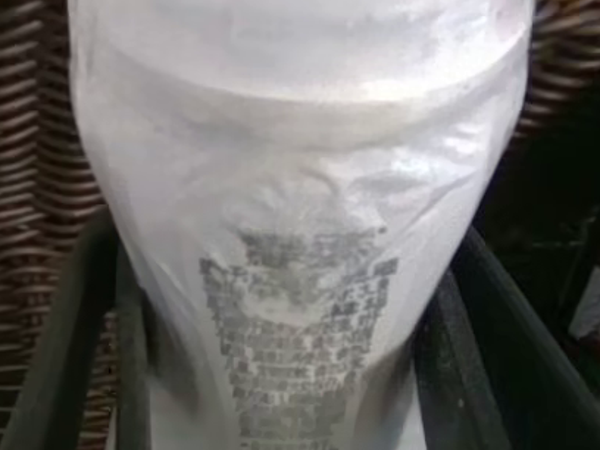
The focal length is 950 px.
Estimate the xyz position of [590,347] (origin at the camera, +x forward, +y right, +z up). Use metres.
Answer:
(0.254, 0.074, -0.032)

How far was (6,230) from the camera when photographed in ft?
0.844

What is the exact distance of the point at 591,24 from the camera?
22.9 cm

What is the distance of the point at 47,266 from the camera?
0.873ft

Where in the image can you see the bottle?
[293, 219]

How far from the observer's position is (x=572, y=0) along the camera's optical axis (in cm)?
22.5

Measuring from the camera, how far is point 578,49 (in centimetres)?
23.8

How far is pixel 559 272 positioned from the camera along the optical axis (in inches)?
10.76

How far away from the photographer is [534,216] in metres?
0.284

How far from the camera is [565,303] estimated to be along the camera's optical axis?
0.866ft
